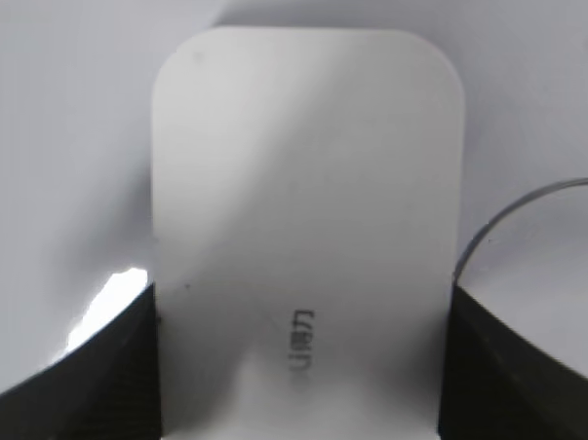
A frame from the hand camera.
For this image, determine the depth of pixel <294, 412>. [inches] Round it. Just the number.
4

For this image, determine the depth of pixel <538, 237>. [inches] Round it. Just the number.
6

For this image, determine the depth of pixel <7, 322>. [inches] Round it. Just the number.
5

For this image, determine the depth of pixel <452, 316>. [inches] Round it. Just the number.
4

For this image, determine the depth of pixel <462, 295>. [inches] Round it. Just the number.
4

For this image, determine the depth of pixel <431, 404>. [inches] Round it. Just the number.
4

